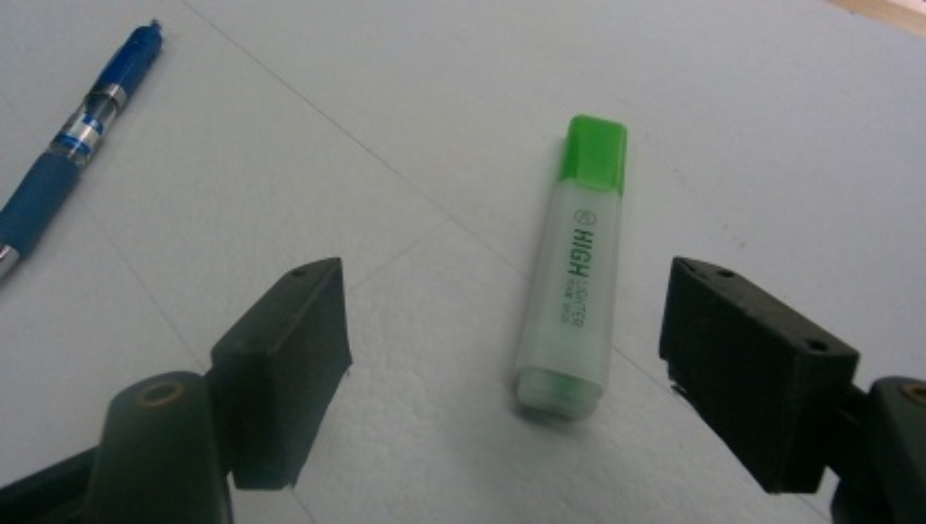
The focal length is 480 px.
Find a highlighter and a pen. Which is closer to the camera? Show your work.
Highlighter: at (573, 271), depth ≈ 14.6 cm
Pen: at (77, 143), depth ≈ 17.1 cm
Compare the depths: 14.6 < 17.1
Answer: highlighter
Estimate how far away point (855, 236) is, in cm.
18.2
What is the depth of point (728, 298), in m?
0.080
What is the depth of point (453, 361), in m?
0.142
